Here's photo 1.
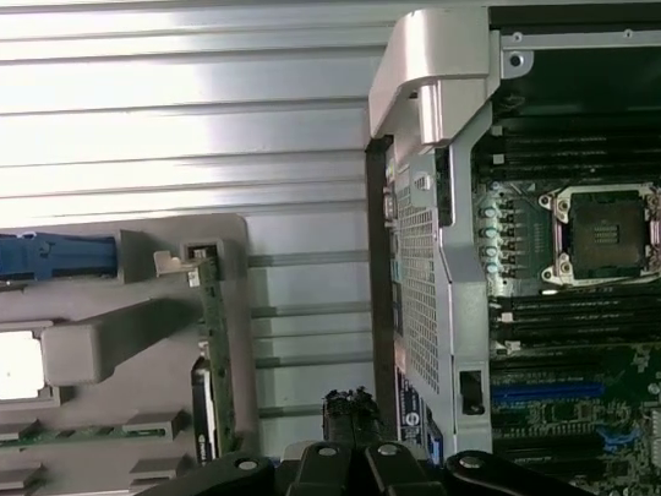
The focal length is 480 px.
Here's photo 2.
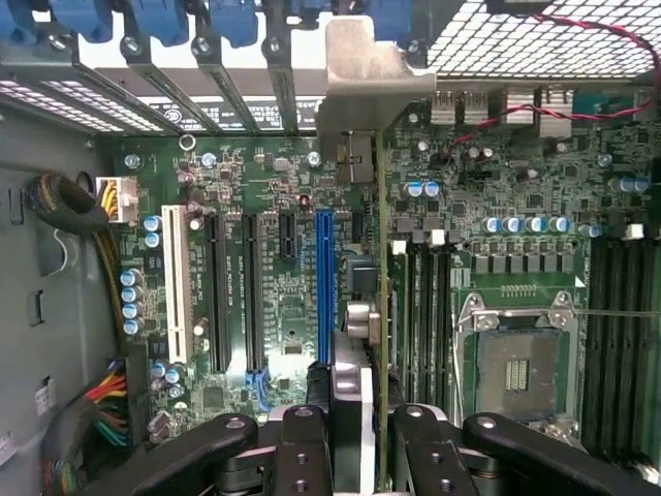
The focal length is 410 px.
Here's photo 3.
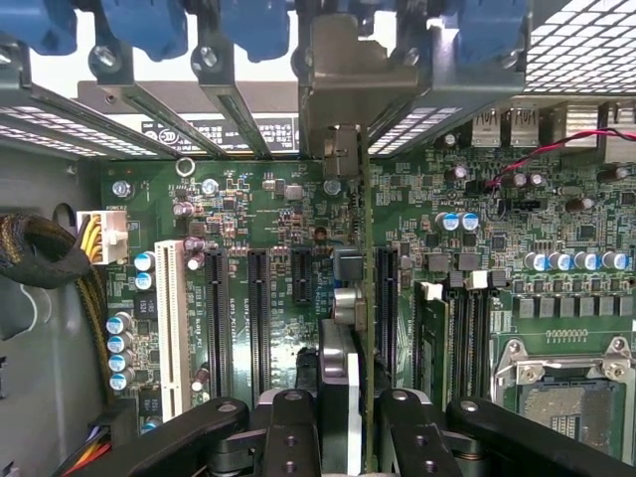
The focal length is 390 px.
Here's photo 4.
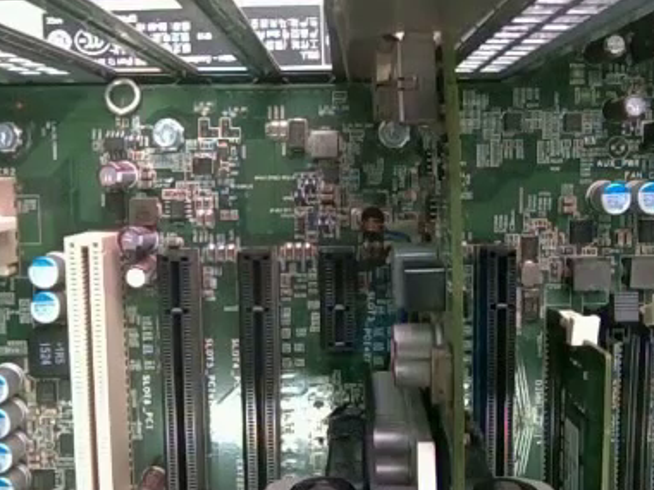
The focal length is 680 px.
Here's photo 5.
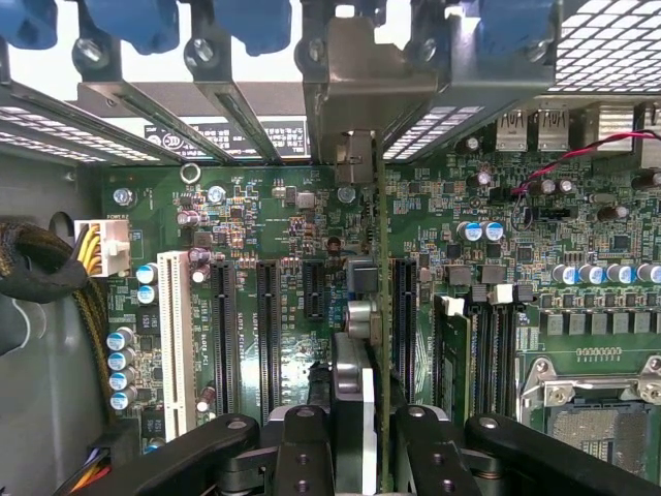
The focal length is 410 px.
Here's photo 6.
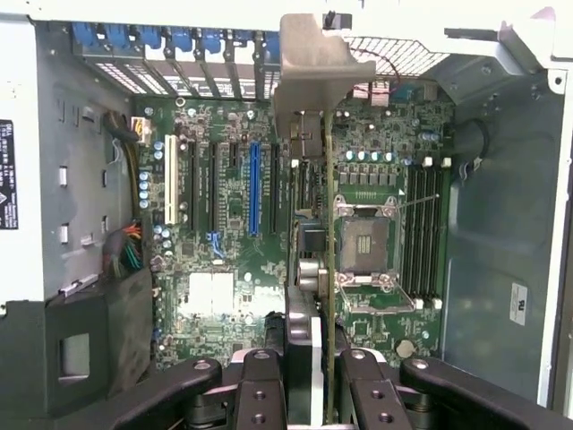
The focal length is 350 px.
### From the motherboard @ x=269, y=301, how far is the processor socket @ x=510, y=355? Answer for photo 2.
roughly 148mm

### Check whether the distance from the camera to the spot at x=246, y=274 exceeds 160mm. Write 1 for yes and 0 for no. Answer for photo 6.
1

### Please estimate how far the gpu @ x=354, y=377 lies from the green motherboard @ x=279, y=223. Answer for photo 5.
roughly 88mm

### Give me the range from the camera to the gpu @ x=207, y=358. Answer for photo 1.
roughly 291mm

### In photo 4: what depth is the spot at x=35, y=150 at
roughly 177mm

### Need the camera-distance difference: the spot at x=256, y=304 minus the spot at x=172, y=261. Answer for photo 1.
roughly 127mm

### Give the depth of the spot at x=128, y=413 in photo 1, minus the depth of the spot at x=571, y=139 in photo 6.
142mm

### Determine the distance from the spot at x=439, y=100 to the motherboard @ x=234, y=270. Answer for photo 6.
roughly 275mm

